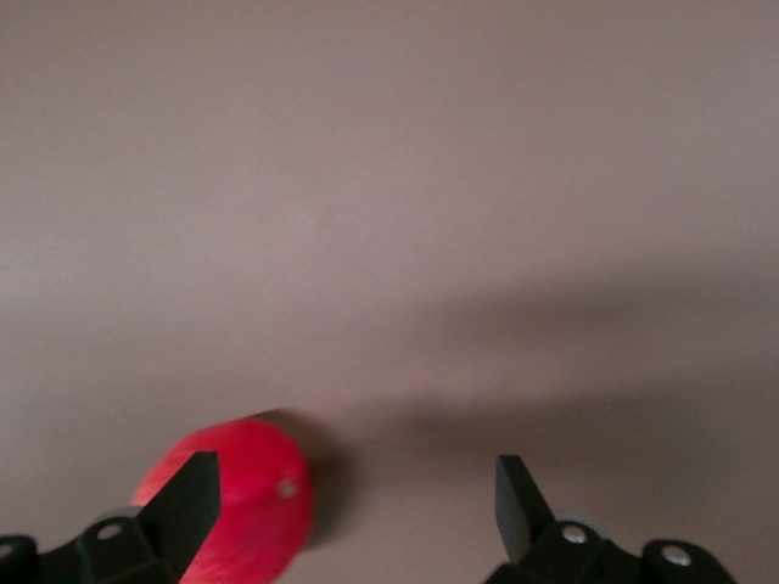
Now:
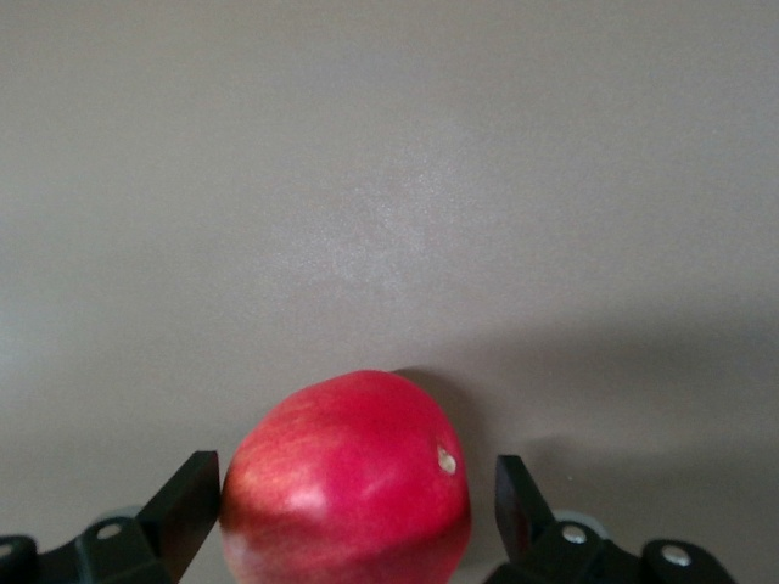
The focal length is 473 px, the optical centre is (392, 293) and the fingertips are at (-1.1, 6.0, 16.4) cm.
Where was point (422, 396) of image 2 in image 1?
[271, 437]
